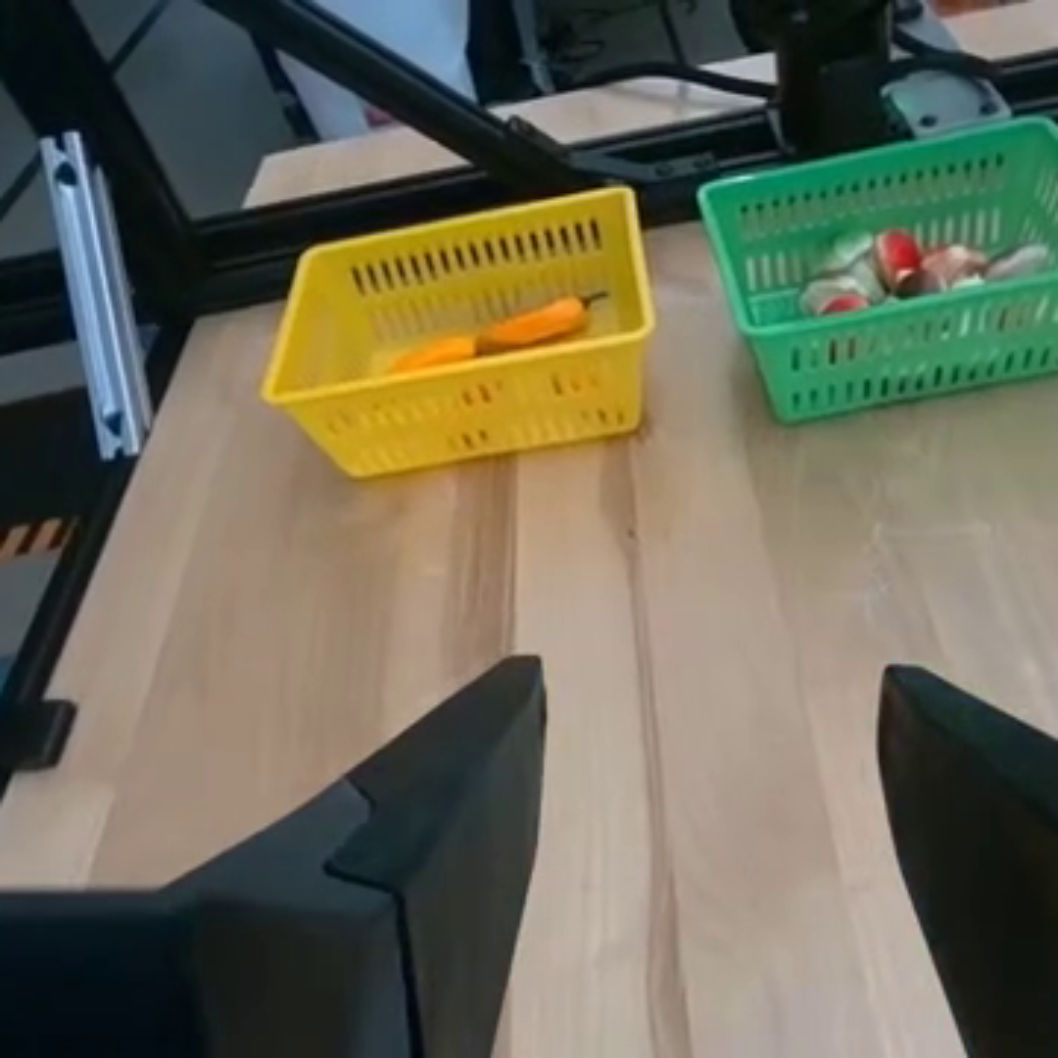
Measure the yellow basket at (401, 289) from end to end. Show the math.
Actual span ≈ 16.2 cm
Edge pixels: (267, 370), (650, 304)
Apparent span = sqrt((650 - 267)^2 + (370 - 304)^2) = 389 px
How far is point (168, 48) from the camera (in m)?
3.325
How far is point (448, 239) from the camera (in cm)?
43.0
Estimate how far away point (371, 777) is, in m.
0.074
